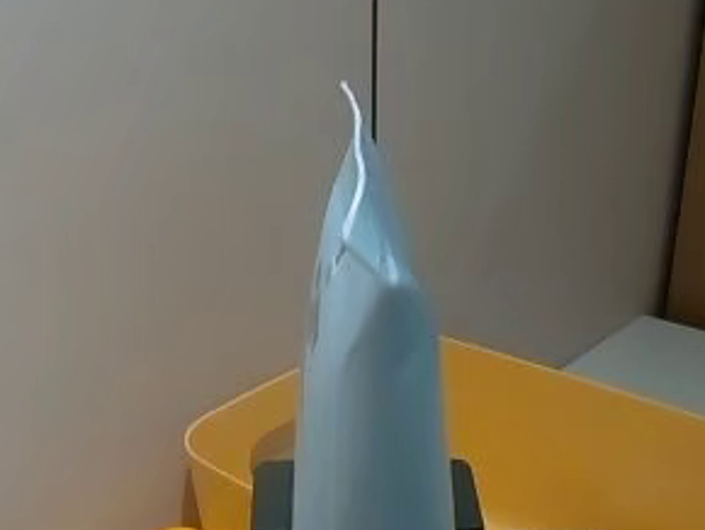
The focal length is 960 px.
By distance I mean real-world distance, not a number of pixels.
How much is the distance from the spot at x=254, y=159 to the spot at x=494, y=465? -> around 24.9 centimeters
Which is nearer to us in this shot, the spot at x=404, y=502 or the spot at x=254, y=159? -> the spot at x=404, y=502
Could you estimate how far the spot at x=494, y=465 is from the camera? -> around 59.8 centimeters
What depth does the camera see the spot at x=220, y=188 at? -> around 48.4 centimeters
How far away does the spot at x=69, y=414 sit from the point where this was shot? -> around 44.1 centimeters
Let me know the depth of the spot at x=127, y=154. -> around 43.5 centimeters
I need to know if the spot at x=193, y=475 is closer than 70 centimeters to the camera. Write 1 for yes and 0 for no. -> 1
